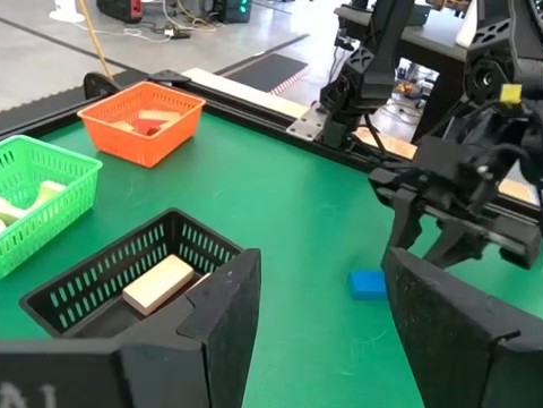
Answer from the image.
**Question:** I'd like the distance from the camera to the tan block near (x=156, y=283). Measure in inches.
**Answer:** 13.4 in

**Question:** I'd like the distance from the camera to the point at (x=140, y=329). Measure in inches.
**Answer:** 2.5 in

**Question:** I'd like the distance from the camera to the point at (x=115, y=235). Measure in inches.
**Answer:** 16.0 in

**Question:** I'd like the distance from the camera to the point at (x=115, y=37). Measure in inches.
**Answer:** 132.0 in

